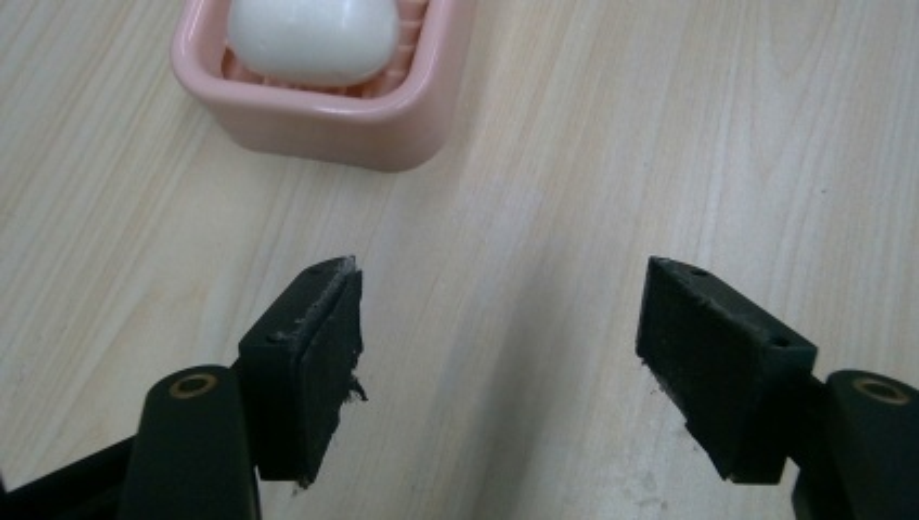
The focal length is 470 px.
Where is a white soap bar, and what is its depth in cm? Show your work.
Pixel: (311, 42)
Edge pixels: (230, 43), (395, 43)
Span in the image = 395 - 230 = 165 px
Real span ~ 4.8 cm
Depth = focal length * real span / span in the image = 470 * 4.8 / 165 = 13.7 cm
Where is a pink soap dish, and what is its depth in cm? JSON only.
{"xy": [371, 124], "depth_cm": 13.8}
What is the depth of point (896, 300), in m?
0.147
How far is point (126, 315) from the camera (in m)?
0.158
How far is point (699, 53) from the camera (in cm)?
17.0
